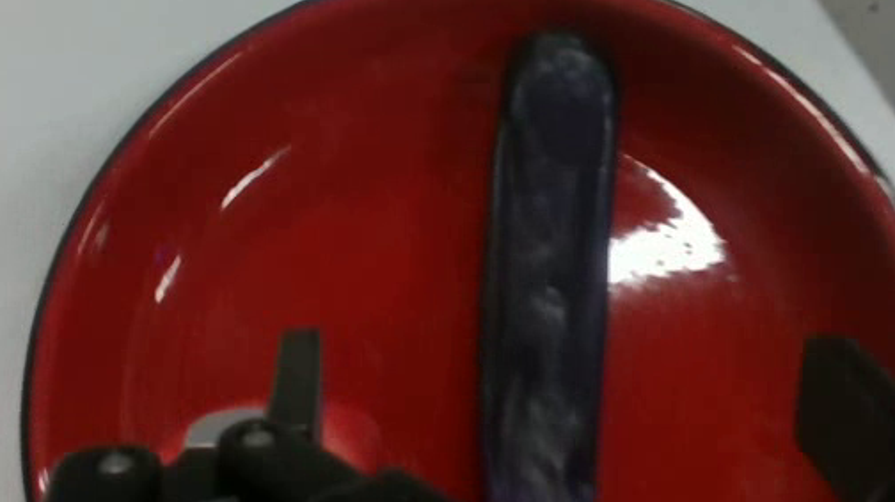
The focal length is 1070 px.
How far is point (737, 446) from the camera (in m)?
0.303
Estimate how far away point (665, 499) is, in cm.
30.0
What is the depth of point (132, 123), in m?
0.384
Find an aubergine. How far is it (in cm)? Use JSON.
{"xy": [544, 274], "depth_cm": 30.0}
